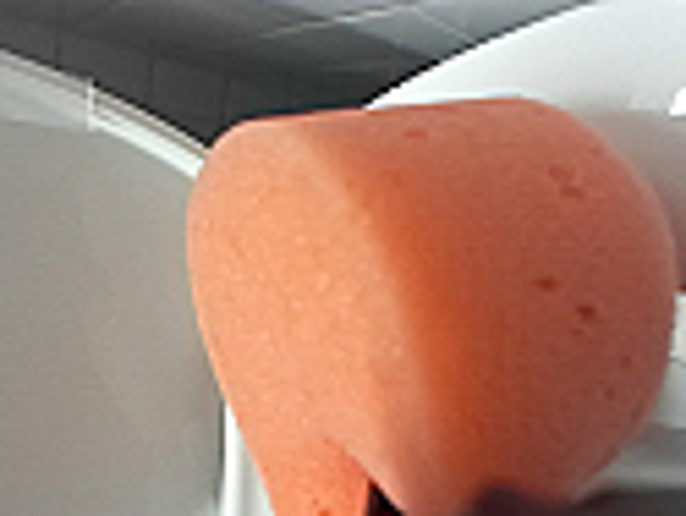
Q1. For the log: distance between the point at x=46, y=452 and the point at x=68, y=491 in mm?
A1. approximately 24 mm

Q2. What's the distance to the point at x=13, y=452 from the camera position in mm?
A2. approximately 238 mm

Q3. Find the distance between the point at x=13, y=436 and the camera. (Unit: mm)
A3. approximately 237 mm

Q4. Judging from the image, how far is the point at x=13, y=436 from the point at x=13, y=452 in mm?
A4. approximately 8 mm

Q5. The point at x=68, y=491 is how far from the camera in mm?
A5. approximately 248 mm

